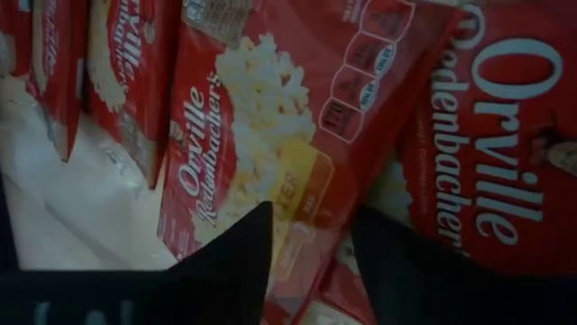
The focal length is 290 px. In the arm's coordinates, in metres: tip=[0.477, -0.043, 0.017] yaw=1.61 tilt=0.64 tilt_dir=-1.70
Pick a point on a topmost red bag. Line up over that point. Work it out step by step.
Topmost red bag: at (293, 66)
Spot straight below the gripper: (317, 216)
Gap right in the image ≈ -0.009 m
Gap up in the image ≈ 0.053 m
Image right, in the arm's axes = (cos(yaw), sin(yaw)) = (cos(1.61), sin(1.61)) = (-0.039, 0.999)
Image up, in the arm's axes = (-sin(yaw), cos(yaw)) = (-0.999, -0.039)
Move = gap right · image right + gap up · image up = -0.009 · (-0.039, 0.999) + 0.053 · (-0.999, -0.039) = (-0.053, -0.011) m
New position = tip + move = (0.477, -0.043) + (-0.053, -0.011) = (0.424, -0.054) m
Length of the move = √((-0.053)² + (-0.011)²) = 0.054 m
Lined up before moving (within 0.02 m)? 0.054 ≥ 0.02, so no
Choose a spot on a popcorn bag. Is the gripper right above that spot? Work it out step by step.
Popcorn bag: at (132, 36)
Spot straight below the gripper: (317, 216)
Gap right in the image ≈ -0.109 m
Gap up in the image ≈ 0.074 m
Image right, in the arm's axes = (cos(yaw), sin(yaw)) = (cos(1.61), sin(1.61)) = (-0.039, 0.999)
Image up, in the arm's axes = (-sin(yaw), cos(yaw)) = (-0.999, -0.039)
Move = gap right · image right + gap up · image up = -0.109 · (-0.039, 0.999) + 0.074 · (-0.999, -0.039) = (-0.070, -0.112) m
New position = tip + move = (0.477, -0.043) + (-0.070, -0.112) = (0.407, -0.155) m
Length of the move = √((-0.070)² + (-0.112)²) = 0.132 m
Lined up (within 0.02 m)? 0.132 ≥ 0.02, so no
